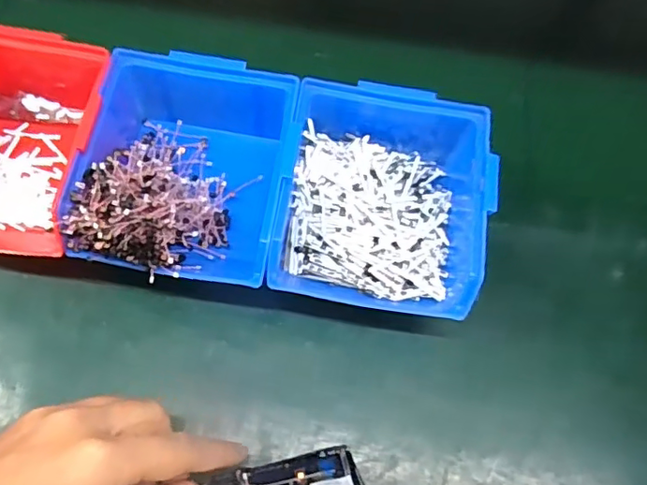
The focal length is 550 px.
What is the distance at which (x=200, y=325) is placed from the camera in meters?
0.354

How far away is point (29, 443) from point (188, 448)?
7.3 centimetres

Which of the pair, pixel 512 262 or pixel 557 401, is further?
pixel 512 262

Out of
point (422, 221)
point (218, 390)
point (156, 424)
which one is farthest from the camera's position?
point (422, 221)

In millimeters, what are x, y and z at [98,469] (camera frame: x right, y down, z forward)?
(-96, 97, 223)

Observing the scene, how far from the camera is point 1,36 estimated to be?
34.5cm

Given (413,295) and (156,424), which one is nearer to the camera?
(156,424)

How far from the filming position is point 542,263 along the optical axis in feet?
1.309

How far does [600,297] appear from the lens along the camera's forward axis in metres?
0.394

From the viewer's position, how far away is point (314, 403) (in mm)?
346

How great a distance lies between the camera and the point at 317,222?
0.372 metres

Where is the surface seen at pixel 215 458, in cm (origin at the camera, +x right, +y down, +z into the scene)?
(-5.6, 11.2, 27.6)

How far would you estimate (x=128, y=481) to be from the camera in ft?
0.758

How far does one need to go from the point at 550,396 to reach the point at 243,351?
0.199 metres

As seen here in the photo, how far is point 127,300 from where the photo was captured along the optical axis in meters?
0.352

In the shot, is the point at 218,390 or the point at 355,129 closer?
the point at 218,390

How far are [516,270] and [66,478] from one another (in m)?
0.309

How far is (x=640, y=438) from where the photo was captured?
1.157ft

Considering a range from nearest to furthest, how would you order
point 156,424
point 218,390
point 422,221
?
1. point 156,424
2. point 218,390
3. point 422,221

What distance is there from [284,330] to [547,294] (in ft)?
0.598

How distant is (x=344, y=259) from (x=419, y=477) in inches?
5.61

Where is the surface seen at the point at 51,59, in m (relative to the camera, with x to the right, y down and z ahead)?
(-0.209, -0.140, 0.421)

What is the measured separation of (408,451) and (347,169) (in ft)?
0.611
